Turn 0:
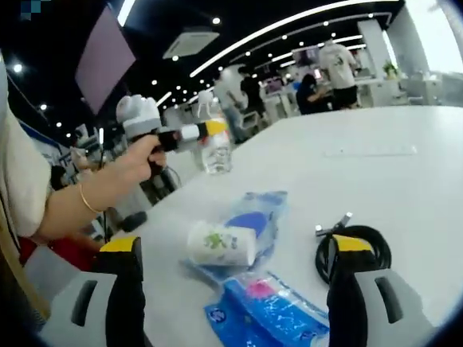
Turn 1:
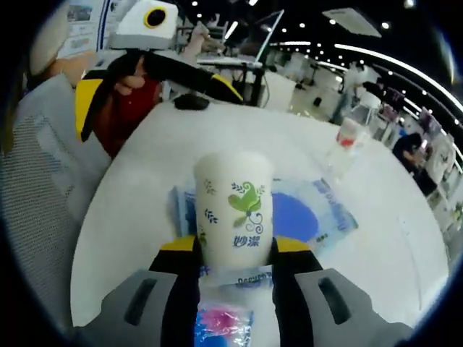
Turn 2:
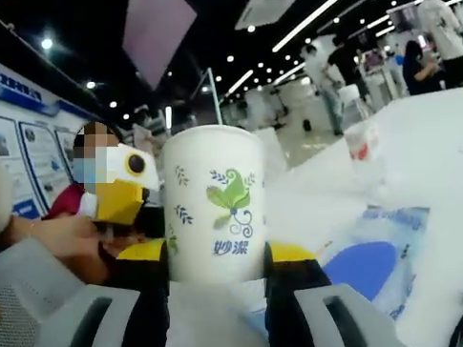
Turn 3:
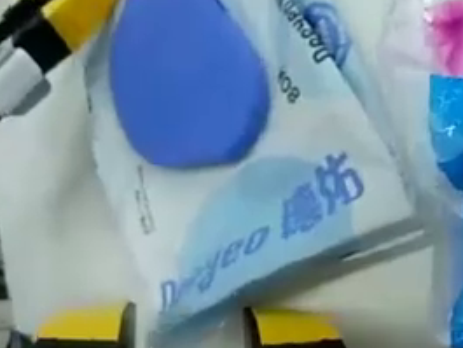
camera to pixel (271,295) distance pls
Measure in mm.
The distance between the lens and pixel (271,295) is 124 mm.

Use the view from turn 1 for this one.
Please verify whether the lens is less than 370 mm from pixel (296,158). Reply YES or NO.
YES

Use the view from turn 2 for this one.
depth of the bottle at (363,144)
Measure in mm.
The bottle at (363,144) is at a depth of 252 mm.

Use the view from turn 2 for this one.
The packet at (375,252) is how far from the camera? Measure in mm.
The packet at (375,252) lies at roughly 164 mm from the camera.

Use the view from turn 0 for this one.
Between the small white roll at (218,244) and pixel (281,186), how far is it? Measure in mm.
As the crow flies, pixel (281,186) to the small white roll at (218,244) is 232 mm.

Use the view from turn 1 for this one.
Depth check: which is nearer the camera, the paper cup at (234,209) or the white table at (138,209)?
Looking at the paper cup at (234,209) and the white table at (138,209), what sits nearer the lens is the paper cup.

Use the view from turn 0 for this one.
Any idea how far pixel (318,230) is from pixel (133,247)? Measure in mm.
A straight line from pixel (318,230) to pixel (133,247) would be 230 mm long.

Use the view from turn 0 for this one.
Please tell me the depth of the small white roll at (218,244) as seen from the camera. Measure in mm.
The camera sees the small white roll at (218,244) at a depth of 200 mm.

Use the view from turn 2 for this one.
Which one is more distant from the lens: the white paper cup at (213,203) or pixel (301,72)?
Of the pair the white paper cup at (213,203) and pixel (301,72), the one farther out is pixel (301,72).

